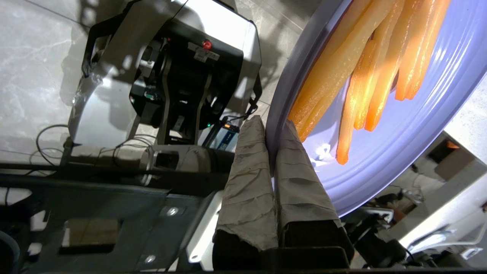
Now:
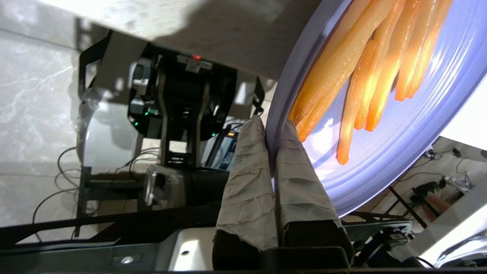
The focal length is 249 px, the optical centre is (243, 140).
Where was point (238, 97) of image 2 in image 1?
[238, 91]
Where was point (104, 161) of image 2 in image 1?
[97, 139]
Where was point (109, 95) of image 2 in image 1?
[115, 72]
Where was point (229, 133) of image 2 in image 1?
[226, 125]
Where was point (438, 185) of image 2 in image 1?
[397, 197]
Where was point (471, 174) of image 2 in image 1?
[423, 189]
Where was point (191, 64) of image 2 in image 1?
[200, 53]
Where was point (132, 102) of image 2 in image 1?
[135, 82]
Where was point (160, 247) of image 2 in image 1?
[202, 203]
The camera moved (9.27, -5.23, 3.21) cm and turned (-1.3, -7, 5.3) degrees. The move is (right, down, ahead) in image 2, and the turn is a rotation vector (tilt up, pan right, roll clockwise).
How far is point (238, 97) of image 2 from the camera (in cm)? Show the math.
Same point in image 1: (238, 91)
Lens distortion: small
Without the rotation = (238, 91) rotated by (1.3, 7, -5.3) degrees = (264, 84)
Shift in x = 264 - 238 = 26 px
Pixels from centre = 264 - 243 = 21 px
Depth = (focal length × move right - pixels from centre × move ahead) / shift = (249 × 9.27 - 21 × 3.21) / 26 = (2308.23 - 67.41) / 26 = 2240.82 / 26 = 86.2 cm
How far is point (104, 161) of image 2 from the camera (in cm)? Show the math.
Same point in image 1: (97, 139)
Lens distortion: small
Without the rotation = (97, 139) rotated by (1.3, 7, -5.3) degrees = (136, 145)
Shift in x = 136 - 104 = 32 px
Pixels from centre = 136 - 243 = -107 px
Depth = (focal length × move right - pixels from centre × move ahead) / shift = (249 × 9.27 - (-107) × 3.21) / 32 = (2308.23 - (-343.47)) / 32 = 2651.7 / 32 = 82.9 cm
